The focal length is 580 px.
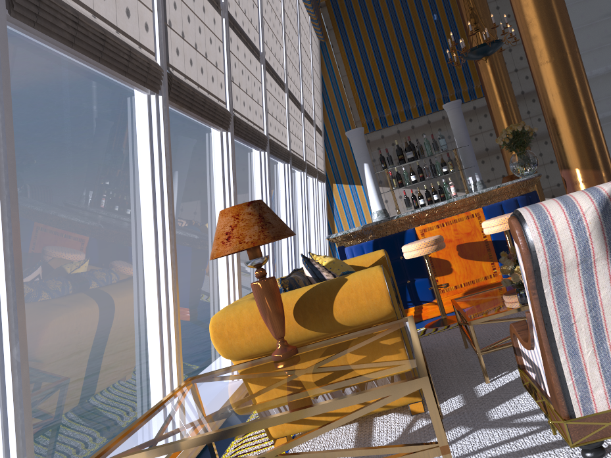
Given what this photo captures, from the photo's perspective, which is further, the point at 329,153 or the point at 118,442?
the point at 329,153

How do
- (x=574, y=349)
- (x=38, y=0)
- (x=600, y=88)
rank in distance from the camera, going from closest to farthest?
(x=574, y=349) → (x=38, y=0) → (x=600, y=88)

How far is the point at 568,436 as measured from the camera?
5.71ft

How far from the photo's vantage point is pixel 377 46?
1211cm

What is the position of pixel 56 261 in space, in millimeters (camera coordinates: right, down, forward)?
(-8355, 1088, 19934)

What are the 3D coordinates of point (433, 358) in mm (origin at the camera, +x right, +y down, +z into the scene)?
(917, 931, 4139)

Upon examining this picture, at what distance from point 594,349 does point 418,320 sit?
398 centimetres

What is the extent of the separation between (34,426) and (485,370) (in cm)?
1917

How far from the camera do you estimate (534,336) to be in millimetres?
1936

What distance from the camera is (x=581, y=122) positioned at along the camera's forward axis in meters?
5.74

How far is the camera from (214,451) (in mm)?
3095

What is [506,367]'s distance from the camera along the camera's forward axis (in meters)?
3.43

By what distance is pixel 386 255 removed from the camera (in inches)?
178

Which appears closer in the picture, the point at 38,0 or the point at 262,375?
the point at 262,375

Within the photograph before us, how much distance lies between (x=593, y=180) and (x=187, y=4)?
13.7 ft

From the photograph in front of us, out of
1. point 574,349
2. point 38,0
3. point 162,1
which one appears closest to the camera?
point 574,349

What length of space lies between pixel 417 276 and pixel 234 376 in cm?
425

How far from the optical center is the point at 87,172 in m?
21.4

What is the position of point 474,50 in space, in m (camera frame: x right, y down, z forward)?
(2.52, -2.67, 8.67)

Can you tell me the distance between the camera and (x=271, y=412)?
2.97 metres

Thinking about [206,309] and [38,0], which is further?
[206,309]

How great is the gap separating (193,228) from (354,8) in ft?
41.8

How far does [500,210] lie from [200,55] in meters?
3.21
